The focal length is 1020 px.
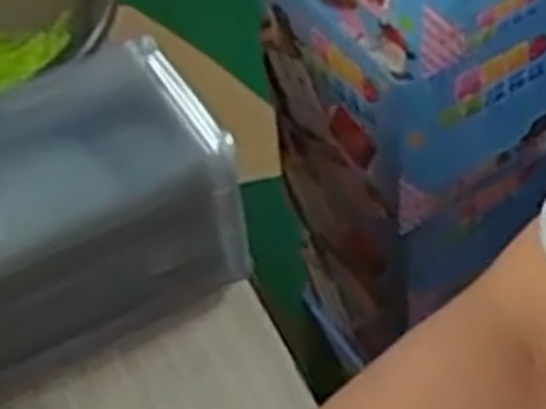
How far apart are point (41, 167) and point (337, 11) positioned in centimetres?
21.8

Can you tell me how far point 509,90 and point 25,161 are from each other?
1.020 ft

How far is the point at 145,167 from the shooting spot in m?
0.495

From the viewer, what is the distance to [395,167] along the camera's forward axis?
0.620 metres

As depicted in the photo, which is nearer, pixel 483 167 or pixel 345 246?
pixel 483 167

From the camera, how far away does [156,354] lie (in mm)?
461

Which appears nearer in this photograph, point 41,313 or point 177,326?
point 41,313

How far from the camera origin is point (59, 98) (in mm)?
459

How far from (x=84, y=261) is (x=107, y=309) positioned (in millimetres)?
35

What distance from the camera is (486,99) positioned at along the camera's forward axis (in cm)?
62.5

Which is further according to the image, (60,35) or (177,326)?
(60,35)

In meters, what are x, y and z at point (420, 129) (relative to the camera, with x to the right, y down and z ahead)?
(0.089, -0.045, 0.610)

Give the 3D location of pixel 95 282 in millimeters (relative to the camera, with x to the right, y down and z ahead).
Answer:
(-71, 31, 419)

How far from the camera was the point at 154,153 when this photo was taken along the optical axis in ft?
1.615

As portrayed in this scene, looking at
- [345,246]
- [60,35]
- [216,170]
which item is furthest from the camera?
[345,246]

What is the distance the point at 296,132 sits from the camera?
751 mm

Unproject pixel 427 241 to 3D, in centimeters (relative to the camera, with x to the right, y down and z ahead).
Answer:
(10.9, 2.6, 71.8)

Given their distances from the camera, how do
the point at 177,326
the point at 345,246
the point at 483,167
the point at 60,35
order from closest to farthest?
the point at 177,326
the point at 60,35
the point at 483,167
the point at 345,246

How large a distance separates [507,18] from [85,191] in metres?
0.259

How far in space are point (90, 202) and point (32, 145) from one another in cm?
4.2

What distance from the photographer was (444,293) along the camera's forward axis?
759 millimetres

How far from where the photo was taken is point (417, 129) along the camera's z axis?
1.997 ft

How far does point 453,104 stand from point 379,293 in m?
0.203
